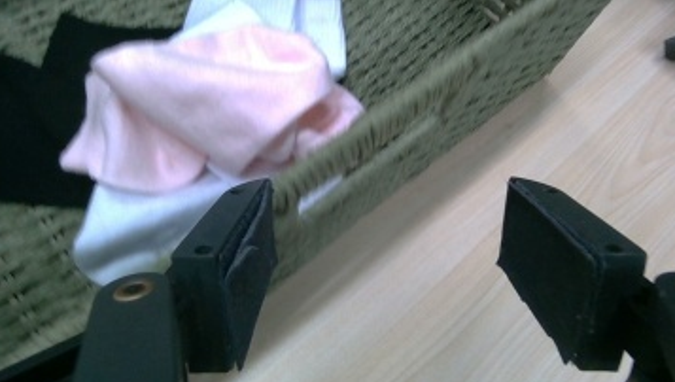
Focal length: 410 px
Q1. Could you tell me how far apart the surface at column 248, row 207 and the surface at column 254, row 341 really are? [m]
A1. 0.151 m

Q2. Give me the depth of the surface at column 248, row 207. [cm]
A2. 8.8 cm

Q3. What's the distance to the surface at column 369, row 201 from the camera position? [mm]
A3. 222 mm

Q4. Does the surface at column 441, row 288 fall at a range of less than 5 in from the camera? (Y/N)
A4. N

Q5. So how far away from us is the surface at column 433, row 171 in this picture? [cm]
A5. 26.2 cm

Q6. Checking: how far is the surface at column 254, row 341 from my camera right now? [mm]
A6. 217 mm

